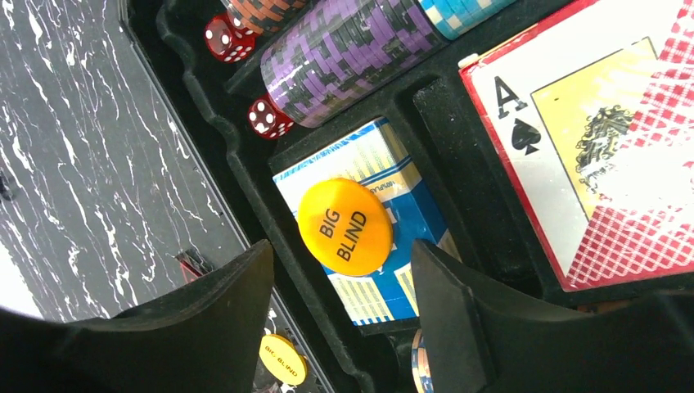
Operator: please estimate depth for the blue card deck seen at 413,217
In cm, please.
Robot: 14.9 centimetres
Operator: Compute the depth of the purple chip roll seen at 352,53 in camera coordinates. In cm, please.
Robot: 12.3 centimetres
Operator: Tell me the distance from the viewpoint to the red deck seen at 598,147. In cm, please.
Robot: 10.9 centimetres
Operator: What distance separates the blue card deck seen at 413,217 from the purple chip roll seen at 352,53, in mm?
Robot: 69 millimetres
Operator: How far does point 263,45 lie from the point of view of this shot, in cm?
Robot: 16.2 centimetres
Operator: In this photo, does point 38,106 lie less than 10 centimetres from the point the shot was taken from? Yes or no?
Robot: no
